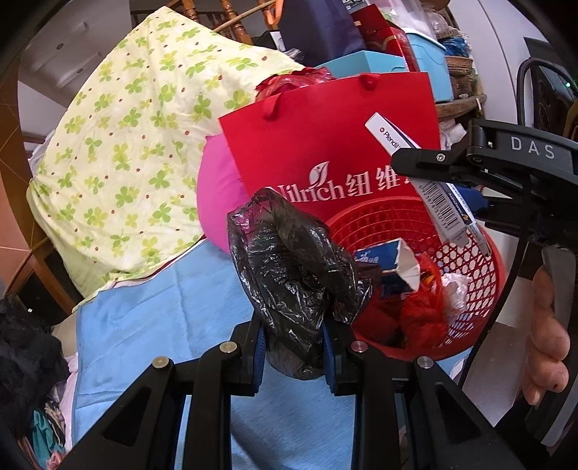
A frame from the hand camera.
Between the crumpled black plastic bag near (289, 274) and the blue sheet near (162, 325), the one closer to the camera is the crumpled black plastic bag.
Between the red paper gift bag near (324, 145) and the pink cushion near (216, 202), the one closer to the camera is the red paper gift bag.
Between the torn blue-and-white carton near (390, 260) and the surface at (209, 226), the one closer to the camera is the torn blue-and-white carton near (390, 260).
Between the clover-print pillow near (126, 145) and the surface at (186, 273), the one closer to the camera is the surface at (186, 273).
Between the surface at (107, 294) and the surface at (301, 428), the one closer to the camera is the surface at (301, 428).
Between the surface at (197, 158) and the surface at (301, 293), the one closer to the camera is the surface at (301, 293).
